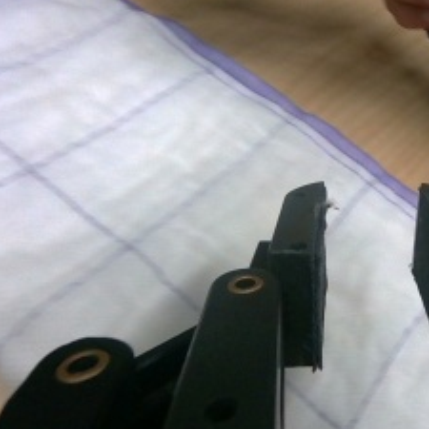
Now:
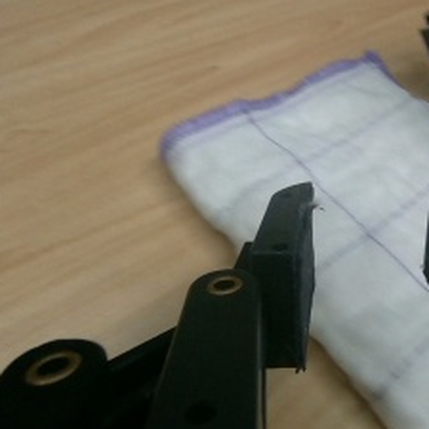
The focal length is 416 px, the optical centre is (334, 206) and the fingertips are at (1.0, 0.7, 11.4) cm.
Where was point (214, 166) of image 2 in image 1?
out of view
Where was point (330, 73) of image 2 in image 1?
out of view
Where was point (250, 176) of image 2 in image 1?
out of view
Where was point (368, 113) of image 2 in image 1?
[66, 30]
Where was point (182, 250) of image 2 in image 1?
out of view
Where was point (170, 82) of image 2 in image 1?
out of view
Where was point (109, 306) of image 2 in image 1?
out of view
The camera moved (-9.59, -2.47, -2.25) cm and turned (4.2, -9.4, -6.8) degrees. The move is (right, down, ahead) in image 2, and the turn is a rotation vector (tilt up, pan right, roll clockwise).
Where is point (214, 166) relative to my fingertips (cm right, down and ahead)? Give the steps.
In image 1: out of view, so can't triangulate
Depth ~ 18.4 cm
Right of the camera = (x - centre x) * depth / focal length = (214 - 334) * 18.4 / 416 = -5.3 cm
Down from the camera = (y - centre y) * depth / focal length = (166 - 206) * 18.4 / 416 = -1.8 cm
From the fingertips = (right, down, depth) - fingertips = (-5.3, -1.8, 18.4) - (1.0, 0.7, 11.4) = (-6.3, -2.5, 7.0) cm
If I closed now, would that point be between the fingertips? no
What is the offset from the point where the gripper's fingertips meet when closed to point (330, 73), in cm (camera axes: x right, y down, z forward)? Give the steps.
In image 1: out of view, so can't triangulate
Depth ~ 23.3 cm
Right of the camera = (x - centre x) * depth / focal length = (330 - 334) * 23.3 / 416 = -0.2 cm
Down from the camera = (y - centre y) * depth / focal length = (73 - 206) * 23.3 / 416 = -7.4 cm
From the fingertips = (right, down, depth) - fingertips = (-0.2, -7.4, 23.3) - (1.0, 0.7, 11.4) = (-1.2, -8.1, 11.9) cm
If I closed now, would that point be between the fingertips? no
